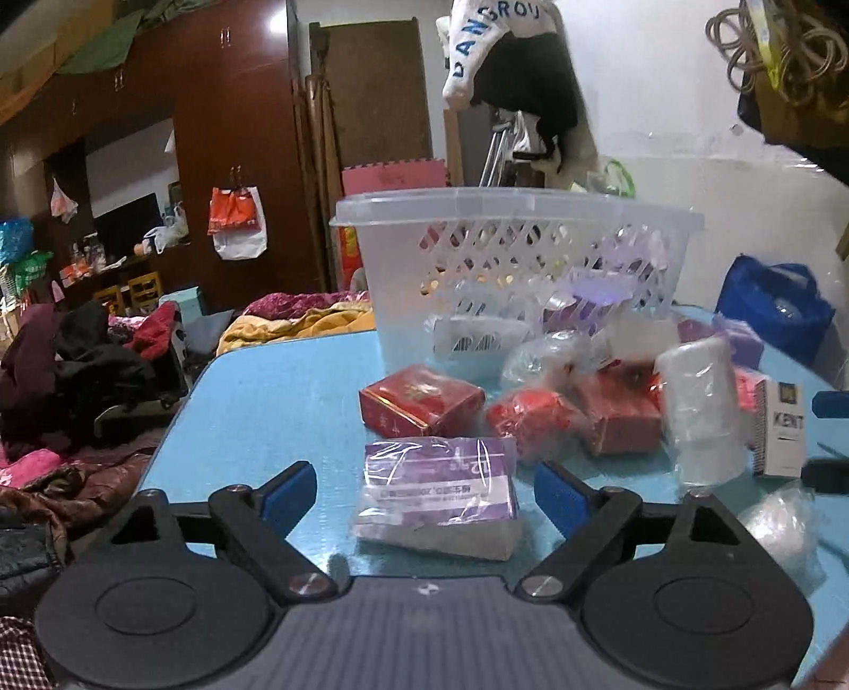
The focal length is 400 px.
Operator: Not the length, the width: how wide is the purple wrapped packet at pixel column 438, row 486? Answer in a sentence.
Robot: In reality, the purple wrapped packet at pixel column 438, row 486 is 0.062 meters wide.
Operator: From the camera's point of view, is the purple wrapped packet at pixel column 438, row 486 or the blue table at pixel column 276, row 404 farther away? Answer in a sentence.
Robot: Of the blue table at pixel column 276, row 404 and the purple wrapped packet at pixel column 438, row 486, the one farther from the camera is the blue table.
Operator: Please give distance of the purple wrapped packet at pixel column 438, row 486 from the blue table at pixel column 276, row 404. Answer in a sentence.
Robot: As the crow flies, the purple wrapped packet at pixel column 438, row 486 to the blue table at pixel column 276, row 404 is 0.162 meters.
